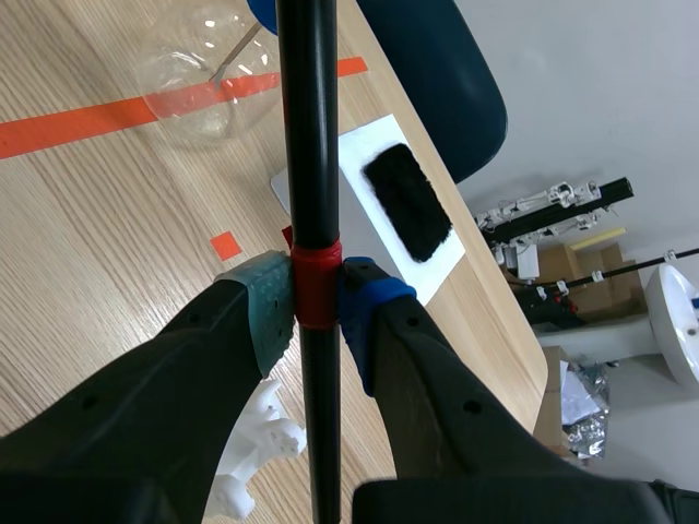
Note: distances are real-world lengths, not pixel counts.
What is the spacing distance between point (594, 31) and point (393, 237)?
1.243 metres

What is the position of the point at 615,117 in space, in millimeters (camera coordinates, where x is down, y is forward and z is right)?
(-488, 1447, 887)

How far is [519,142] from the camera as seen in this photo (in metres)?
1.601

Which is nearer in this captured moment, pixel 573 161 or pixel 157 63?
pixel 157 63

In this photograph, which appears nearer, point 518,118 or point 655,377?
point 518,118

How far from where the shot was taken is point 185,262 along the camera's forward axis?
0.983 ft

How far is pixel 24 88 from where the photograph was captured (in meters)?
0.257

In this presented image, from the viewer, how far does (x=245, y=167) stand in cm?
36.1

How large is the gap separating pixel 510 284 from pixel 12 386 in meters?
2.103

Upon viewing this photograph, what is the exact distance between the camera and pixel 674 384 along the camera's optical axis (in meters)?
2.013

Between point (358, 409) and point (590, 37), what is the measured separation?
1.327m

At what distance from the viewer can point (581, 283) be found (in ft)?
5.725

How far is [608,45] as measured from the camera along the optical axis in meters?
1.229

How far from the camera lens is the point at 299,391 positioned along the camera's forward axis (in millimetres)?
338

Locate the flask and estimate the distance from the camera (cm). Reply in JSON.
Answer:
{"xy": [209, 82], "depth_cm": 35.0}

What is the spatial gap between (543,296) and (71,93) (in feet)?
6.276

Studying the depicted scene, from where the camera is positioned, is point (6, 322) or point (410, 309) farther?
point (6, 322)

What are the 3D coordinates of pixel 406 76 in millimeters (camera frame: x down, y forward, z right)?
(-274, 639, 76)

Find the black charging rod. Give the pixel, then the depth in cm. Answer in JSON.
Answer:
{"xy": [309, 164], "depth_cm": 10.4}
